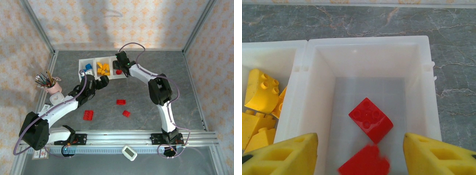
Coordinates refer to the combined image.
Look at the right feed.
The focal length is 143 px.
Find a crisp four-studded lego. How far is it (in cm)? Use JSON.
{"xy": [370, 119], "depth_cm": 16.3}
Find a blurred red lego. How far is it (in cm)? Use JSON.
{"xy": [364, 162], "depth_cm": 14.1}
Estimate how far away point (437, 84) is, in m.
0.20
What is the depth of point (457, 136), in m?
0.17
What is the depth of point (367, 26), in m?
0.25
